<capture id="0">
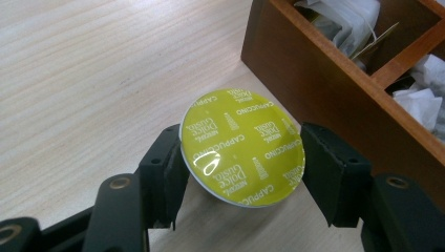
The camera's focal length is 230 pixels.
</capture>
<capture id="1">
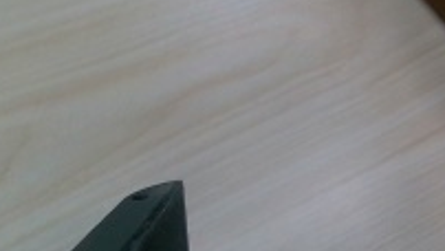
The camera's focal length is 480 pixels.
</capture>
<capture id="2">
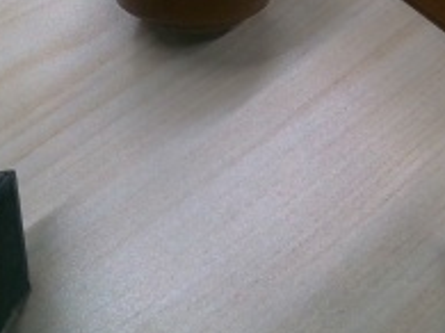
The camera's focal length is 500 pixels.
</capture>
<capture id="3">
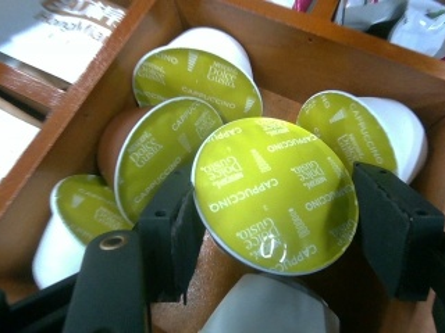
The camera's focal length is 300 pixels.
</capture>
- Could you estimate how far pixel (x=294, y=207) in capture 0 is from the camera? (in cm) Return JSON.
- {"estimate_cm": 12.1}
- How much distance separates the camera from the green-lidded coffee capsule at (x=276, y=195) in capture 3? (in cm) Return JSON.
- {"estimate_cm": 8.1}
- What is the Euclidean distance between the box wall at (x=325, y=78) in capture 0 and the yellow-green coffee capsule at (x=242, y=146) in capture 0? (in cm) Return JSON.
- {"estimate_cm": 5.0}
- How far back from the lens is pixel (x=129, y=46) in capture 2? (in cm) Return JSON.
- {"estimate_cm": 12.8}
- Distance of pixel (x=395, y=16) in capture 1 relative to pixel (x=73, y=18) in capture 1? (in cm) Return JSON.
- {"estimate_cm": 12.0}
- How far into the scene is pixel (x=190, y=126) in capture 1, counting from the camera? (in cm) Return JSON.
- {"estimate_cm": 16.1}
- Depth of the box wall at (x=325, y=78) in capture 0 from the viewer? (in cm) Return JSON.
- {"estimate_cm": 10.0}
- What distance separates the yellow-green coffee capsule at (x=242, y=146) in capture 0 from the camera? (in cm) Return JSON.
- {"estimate_cm": 8.3}
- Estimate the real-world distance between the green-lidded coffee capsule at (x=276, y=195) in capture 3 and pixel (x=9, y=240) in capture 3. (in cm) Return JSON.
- {"estimate_cm": 8.6}
